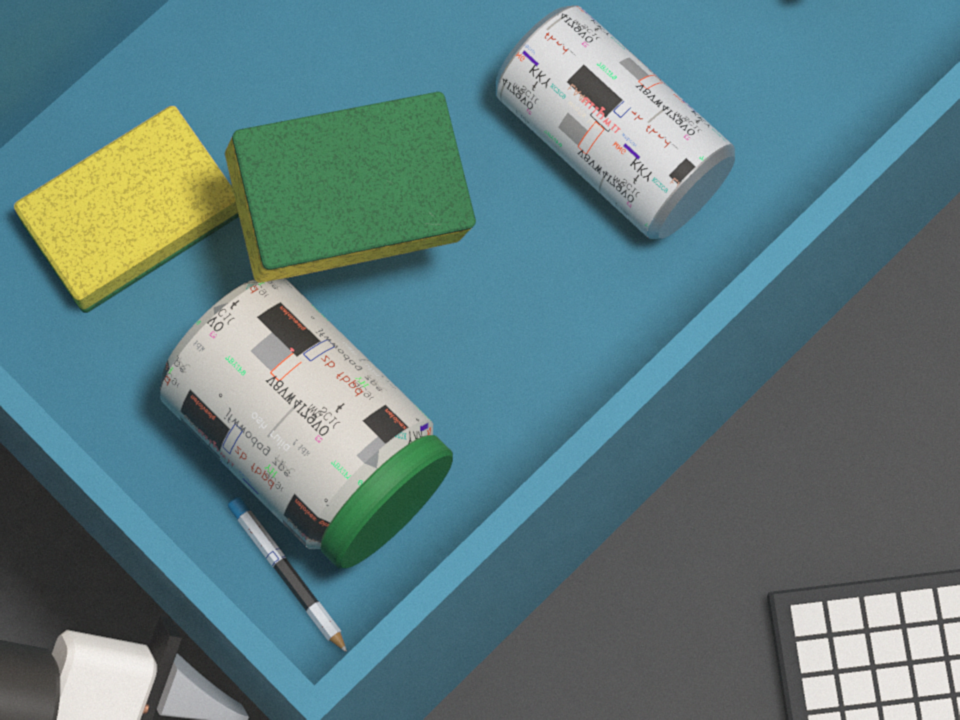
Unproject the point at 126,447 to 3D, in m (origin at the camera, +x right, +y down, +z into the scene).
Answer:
(-0.187, 0.046, 1.372)

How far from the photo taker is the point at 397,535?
1.356 metres

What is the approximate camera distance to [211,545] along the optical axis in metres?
1.355

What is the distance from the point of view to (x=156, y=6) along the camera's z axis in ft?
4.731

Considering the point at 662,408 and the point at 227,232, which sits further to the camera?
the point at 227,232

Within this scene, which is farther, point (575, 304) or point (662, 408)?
point (575, 304)

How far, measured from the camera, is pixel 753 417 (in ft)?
4.514

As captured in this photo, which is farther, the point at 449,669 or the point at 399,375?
the point at 399,375

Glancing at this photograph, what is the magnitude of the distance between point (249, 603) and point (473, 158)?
0.896 feet

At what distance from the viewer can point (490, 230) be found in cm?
140.6

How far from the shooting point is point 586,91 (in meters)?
1.359

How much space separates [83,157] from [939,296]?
0.471 meters

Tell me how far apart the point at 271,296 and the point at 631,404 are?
0.242 m

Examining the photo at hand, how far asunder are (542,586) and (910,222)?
0.273 metres

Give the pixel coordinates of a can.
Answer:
(614,121)

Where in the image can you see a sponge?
(349, 186)

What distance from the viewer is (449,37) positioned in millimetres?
1440

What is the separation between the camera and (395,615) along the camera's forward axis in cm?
112.3

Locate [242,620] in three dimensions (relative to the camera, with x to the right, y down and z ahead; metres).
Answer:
(-0.103, 0.113, 1.123)
